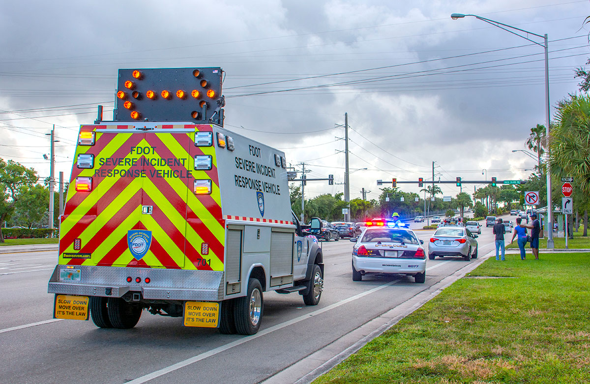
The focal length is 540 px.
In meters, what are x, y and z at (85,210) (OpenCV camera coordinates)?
(-2.76, 0.25, 7.09)

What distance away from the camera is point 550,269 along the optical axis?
16641 mm

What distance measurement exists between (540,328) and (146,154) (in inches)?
235

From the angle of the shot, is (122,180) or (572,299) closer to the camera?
(122,180)

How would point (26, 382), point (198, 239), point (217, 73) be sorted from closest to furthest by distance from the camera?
point (26, 382) → point (198, 239) → point (217, 73)

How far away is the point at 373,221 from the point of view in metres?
22.4

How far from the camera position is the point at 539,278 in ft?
46.3

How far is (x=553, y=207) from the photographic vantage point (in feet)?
166

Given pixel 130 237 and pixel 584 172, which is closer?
pixel 130 237

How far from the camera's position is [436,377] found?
209 inches

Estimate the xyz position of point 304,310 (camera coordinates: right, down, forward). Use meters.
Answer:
(0.18, 2.21, 9.98)

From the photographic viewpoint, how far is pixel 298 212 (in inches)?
3054

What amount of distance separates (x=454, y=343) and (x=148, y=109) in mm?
5460

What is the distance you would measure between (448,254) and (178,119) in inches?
664

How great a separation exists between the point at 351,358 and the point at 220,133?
327 centimetres

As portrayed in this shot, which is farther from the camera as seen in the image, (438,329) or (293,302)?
(293,302)

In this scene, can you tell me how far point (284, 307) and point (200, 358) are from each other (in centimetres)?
415

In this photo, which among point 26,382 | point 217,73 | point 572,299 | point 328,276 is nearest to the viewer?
point 26,382

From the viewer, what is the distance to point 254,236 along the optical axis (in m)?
7.59

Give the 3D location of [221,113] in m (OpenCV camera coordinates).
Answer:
(-1.10, -1.18, 8.05)

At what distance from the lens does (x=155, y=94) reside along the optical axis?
320 inches

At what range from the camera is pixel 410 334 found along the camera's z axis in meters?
7.45

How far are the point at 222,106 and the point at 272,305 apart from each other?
4.38 meters
